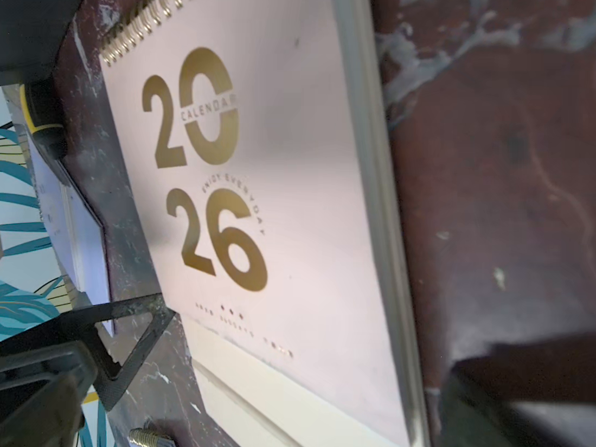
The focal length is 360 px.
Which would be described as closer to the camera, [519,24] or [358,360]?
[519,24]

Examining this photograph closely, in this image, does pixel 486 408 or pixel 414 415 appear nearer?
pixel 486 408

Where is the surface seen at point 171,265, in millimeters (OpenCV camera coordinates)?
(-66, 20, 185)

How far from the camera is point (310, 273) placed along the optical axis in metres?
0.11

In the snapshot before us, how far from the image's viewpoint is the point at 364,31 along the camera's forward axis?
82 mm

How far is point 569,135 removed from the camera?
7.0 centimetres

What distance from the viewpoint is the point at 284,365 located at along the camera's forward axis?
0.451ft

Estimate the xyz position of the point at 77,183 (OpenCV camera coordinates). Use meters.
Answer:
(-0.219, -0.037, 0.337)

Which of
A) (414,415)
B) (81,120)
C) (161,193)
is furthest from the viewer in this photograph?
(81,120)

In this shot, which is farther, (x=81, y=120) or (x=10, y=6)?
(x=81, y=120)

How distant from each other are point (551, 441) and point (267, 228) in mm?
81

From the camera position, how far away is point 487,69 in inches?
2.90

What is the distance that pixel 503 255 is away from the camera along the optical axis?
0.278ft

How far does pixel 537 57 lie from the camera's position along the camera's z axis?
2.68 inches

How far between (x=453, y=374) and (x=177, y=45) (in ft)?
0.41

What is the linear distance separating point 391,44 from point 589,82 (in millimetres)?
37

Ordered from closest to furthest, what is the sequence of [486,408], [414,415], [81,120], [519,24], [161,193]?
1. [519,24]
2. [486,408]
3. [414,415]
4. [161,193]
5. [81,120]

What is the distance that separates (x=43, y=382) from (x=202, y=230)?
0.298 ft

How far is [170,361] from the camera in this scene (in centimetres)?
28.1

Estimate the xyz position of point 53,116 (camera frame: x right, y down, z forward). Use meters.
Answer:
(-0.220, -0.089, 0.298)

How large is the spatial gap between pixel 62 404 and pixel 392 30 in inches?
4.48

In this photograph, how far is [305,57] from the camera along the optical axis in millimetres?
85

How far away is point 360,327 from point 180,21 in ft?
0.35
